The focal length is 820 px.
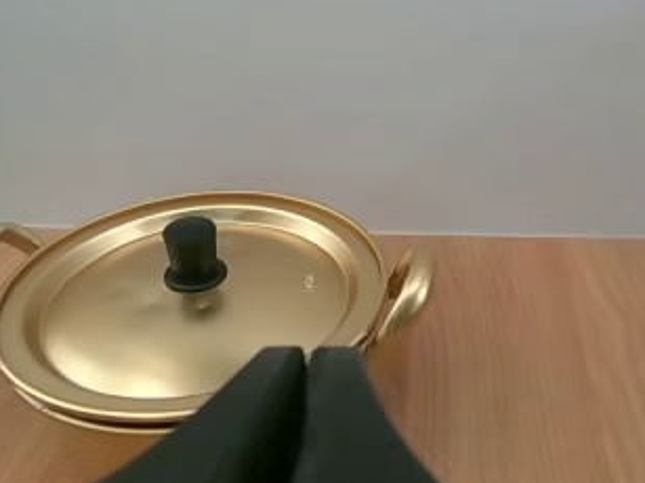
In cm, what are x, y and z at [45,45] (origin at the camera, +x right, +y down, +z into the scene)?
(-16.6, -11.9, 49.9)

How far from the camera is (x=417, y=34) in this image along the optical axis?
0.46 m

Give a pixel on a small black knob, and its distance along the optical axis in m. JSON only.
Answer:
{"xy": [192, 255], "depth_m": 0.354}

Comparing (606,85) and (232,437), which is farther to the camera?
(606,85)

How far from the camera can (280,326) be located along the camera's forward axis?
339 millimetres

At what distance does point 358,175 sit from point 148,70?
0.470ft

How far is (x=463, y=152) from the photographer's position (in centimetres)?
49.9

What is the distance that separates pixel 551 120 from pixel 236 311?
0.24 m

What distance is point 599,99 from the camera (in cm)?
46.8

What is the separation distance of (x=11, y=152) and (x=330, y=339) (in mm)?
312

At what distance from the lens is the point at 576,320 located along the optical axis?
0.45 metres

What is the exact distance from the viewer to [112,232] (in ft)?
1.33

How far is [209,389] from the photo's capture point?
1.019 feet

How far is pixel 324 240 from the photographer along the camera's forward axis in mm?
394

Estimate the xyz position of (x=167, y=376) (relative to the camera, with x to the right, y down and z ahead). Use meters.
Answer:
(-0.058, 0.050, 0.320)

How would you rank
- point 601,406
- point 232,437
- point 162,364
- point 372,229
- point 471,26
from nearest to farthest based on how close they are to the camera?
1. point 232,437
2. point 162,364
3. point 601,406
4. point 471,26
5. point 372,229

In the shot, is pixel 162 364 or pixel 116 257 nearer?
pixel 162 364

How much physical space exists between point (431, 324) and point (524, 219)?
0.11 metres
